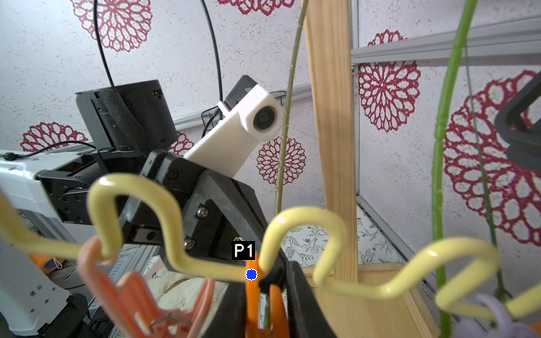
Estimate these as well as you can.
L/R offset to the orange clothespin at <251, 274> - left by 6mm
